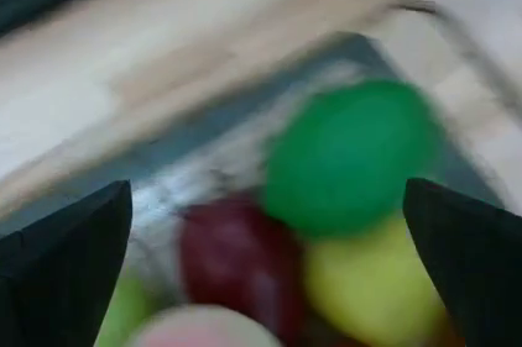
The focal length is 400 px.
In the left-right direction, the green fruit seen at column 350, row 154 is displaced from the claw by four centimetres right.
